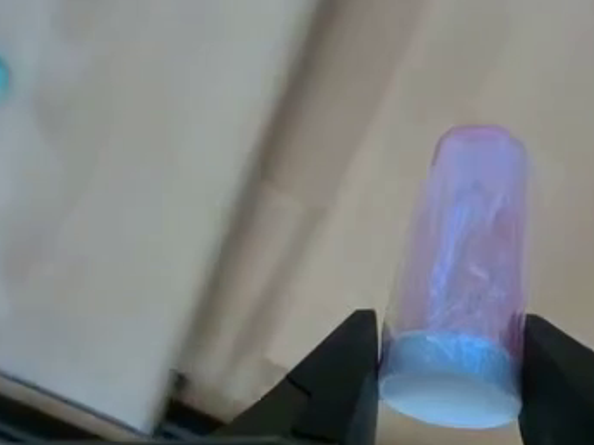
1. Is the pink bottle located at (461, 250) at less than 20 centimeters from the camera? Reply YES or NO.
YES
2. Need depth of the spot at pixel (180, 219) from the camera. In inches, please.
approx. 11.3 inches
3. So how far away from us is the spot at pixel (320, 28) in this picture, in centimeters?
approx. 28.2 centimeters
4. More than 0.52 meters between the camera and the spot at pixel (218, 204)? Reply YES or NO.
NO
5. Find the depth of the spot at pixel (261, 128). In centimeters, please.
approx. 26.2 centimeters
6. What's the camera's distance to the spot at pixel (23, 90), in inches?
approx. 11.2 inches
